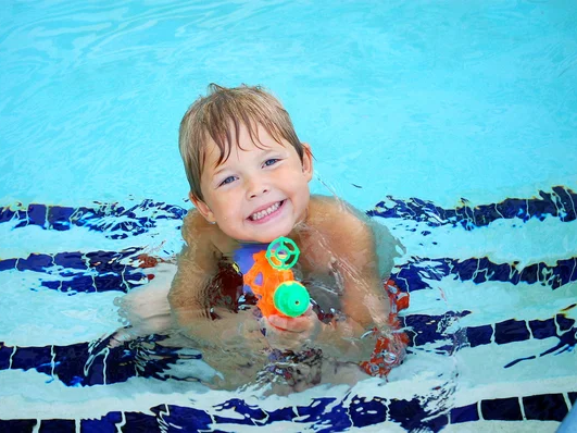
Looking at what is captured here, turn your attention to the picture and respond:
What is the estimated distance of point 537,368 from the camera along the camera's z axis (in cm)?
265

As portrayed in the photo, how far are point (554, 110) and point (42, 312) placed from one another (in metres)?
2.79

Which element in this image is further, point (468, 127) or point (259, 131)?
point (468, 127)

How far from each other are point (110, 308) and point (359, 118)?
5.77 feet

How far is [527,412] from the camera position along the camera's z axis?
245cm

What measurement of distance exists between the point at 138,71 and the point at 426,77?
1.71 meters

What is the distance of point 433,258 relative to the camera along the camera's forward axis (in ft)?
10.5

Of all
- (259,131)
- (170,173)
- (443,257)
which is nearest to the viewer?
(259,131)

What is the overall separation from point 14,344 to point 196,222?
0.89 m

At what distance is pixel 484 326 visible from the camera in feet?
9.39

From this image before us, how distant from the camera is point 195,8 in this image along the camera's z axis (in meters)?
4.86

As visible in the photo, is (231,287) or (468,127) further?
(468,127)

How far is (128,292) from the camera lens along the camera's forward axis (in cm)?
314

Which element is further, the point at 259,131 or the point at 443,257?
the point at 443,257

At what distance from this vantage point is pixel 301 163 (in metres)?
2.58

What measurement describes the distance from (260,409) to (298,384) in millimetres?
161

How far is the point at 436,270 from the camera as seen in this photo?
3141mm

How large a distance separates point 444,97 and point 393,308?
173 centimetres

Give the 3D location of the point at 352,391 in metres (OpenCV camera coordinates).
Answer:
(0.23, 0.62, 2.60)

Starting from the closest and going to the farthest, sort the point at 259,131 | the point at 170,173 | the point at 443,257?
the point at 259,131 < the point at 443,257 < the point at 170,173

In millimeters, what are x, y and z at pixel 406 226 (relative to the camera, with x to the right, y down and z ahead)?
(538, 47, 3358)

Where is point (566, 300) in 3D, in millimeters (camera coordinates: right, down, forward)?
(1093, 331, 2917)

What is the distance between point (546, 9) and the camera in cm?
457
